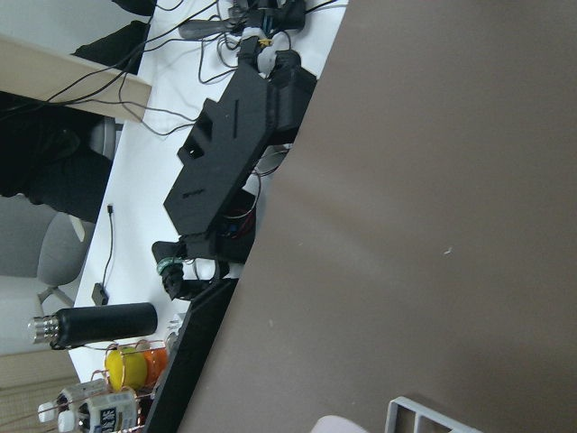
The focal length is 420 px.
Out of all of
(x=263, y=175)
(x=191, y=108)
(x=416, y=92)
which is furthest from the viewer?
(x=191, y=108)

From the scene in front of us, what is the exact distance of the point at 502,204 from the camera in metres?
0.325

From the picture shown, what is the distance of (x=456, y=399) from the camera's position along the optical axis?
34.0cm

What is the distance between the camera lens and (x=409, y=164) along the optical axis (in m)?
0.382

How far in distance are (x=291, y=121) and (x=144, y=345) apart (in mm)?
536

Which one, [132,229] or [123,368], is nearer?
[123,368]

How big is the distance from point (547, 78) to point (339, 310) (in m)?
0.269

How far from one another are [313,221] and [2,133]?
3.521ft

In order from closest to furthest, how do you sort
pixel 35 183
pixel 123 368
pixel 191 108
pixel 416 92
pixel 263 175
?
1. pixel 416 92
2. pixel 263 175
3. pixel 123 368
4. pixel 191 108
5. pixel 35 183

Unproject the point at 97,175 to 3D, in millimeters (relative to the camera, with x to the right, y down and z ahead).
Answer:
(-540, -123, 1185)

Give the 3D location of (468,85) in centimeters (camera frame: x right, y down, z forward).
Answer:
(14.9, -11.1, 34.9)

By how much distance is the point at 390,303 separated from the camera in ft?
1.269

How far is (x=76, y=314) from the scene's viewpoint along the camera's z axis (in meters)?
0.779

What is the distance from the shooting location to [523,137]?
317mm

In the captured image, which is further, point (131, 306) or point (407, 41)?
point (131, 306)

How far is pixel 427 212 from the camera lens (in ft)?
1.204

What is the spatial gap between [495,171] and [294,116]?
0.231 meters

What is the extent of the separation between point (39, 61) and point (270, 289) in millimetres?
680

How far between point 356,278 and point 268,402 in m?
0.196

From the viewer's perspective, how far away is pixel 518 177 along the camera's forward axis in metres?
0.318

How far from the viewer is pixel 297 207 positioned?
1.561ft

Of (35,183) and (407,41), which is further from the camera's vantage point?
(35,183)

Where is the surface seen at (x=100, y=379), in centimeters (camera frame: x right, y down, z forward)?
(-35.2, 30.0, 78.2)
